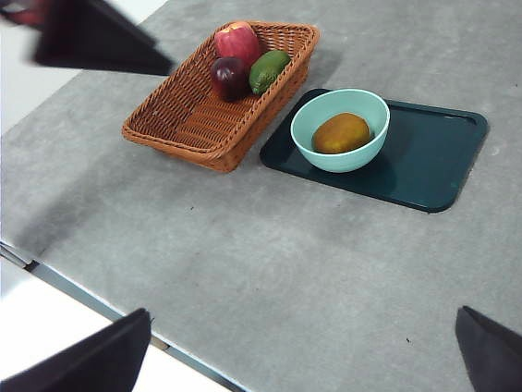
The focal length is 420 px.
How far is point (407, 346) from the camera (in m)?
0.385
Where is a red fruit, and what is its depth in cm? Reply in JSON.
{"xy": [236, 41], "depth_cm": 64.9}
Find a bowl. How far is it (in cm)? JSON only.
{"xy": [360, 102], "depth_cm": 53.1}
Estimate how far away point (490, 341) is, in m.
0.102
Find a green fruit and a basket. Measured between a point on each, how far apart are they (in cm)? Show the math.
Green fruit: pixel (270, 65), depth: about 61.1 cm
Basket: pixel (181, 120), depth: about 65.6 cm
Difference across the image: about 15.9 cm
Depth difference = 65.6 - 61.1 = 4.5 cm
Total distance = sqrt(difference across the image^2 + depth difference^2) = sqrt(15.9^2 + 4.5^2) = 16.5 cm
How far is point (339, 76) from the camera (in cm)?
65.7
